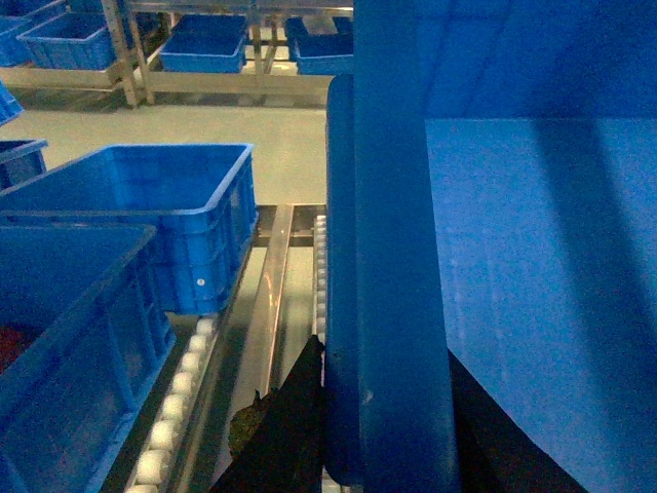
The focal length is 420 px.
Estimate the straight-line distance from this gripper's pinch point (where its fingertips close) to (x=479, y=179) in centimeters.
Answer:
20.4

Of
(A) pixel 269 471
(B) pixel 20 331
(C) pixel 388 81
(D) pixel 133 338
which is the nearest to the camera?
(A) pixel 269 471

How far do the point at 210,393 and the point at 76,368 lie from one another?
23.2 centimetres

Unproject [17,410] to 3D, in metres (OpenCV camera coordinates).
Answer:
(-0.214, 0.104, 0.276)

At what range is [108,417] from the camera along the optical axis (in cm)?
39.8

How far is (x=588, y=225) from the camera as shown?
0.258 m

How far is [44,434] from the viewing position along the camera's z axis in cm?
30.5

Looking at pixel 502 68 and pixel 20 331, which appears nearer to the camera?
pixel 502 68

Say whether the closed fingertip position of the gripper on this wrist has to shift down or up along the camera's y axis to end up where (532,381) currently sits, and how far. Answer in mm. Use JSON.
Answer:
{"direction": "down", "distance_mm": 47}

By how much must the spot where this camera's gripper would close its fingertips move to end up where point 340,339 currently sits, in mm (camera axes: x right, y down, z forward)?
(-8, -6, -16)

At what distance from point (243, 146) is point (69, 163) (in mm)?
326

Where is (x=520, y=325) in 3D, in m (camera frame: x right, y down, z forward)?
(0.103, 0.039, 0.234)

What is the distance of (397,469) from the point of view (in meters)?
0.065

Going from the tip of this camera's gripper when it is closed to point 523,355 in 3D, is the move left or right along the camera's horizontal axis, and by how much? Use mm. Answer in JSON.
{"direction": "right", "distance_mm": 94}

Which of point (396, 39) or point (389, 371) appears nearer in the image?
point (389, 371)

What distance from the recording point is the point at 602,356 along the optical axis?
23.3cm

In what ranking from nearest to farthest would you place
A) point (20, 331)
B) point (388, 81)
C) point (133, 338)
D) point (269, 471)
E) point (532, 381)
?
point (269, 471)
point (388, 81)
point (532, 381)
point (133, 338)
point (20, 331)

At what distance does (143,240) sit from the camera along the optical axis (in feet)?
1.496

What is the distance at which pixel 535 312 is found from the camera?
23.2cm

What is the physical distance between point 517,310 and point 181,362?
0.448m

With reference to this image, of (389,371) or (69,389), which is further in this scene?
(69,389)

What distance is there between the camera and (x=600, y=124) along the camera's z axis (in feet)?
0.955

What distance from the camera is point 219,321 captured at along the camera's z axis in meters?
0.615

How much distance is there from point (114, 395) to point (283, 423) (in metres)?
0.412

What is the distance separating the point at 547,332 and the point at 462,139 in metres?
0.136

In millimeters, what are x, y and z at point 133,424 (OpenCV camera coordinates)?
(-234, 194, 472)

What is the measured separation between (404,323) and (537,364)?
0.191 m
